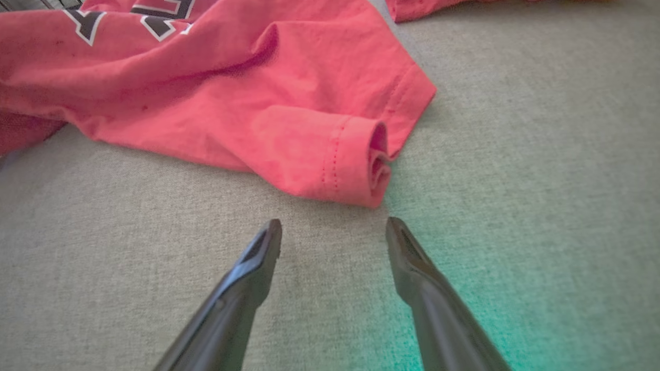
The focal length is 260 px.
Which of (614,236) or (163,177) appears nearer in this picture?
(614,236)

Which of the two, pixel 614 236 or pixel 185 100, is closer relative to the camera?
pixel 614 236

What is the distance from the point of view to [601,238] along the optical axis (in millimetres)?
89

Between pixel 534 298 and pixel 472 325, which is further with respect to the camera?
pixel 534 298

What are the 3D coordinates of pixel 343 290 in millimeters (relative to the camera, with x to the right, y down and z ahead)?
(5, 40, 96)

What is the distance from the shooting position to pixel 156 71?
0.483ft

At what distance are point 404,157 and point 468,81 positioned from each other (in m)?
0.06

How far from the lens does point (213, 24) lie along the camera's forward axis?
140 mm

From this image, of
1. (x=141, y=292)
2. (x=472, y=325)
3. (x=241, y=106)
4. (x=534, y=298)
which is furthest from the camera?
(x=241, y=106)

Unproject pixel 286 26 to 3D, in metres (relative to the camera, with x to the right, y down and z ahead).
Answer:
(-0.022, -0.080, 0.135)

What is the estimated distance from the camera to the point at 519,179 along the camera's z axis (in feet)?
0.35

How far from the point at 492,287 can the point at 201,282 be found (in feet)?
0.37

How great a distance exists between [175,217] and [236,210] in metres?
0.03

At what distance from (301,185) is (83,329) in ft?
0.39

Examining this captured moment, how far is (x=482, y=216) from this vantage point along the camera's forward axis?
0.331 feet

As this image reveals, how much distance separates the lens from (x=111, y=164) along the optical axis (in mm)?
153

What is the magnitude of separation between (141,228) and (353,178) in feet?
0.36

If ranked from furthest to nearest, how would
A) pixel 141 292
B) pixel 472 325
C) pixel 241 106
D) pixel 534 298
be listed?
pixel 241 106 → pixel 141 292 → pixel 534 298 → pixel 472 325

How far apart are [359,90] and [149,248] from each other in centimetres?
12.4

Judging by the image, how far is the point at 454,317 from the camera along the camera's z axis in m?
0.06

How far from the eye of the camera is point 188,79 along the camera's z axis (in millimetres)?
154

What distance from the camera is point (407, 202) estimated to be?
4.29 inches

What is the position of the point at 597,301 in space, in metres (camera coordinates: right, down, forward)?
(0.089, 0.039, 0.080)
